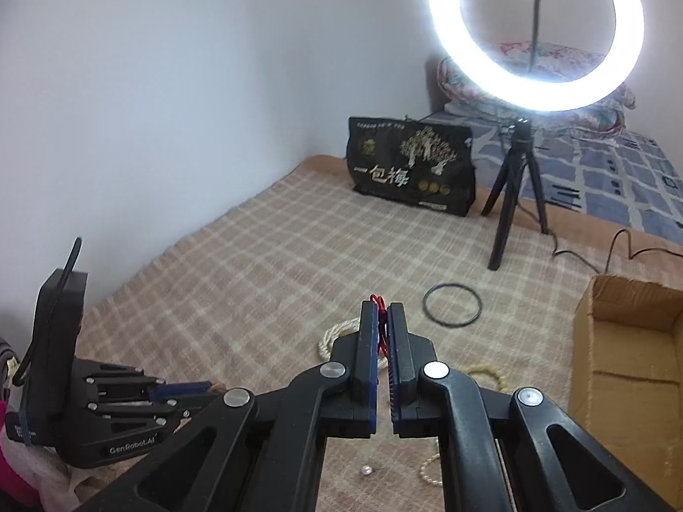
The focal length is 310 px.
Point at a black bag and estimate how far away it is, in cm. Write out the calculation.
Position in the image: (411, 162)
Edges: (407, 203), (416, 121)
Apparent size = √((416 - 407)² + (203 - 121)²) = 82 px
Real size ≈ 14.3 cm
Distance = focal length × real size / apparent size = 310 × 14.3 / 82 = 54.1 cm
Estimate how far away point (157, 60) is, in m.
0.35
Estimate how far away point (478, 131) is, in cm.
92.1
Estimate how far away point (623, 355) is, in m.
0.23
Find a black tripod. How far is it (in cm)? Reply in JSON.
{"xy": [518, 157], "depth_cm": 36.5}
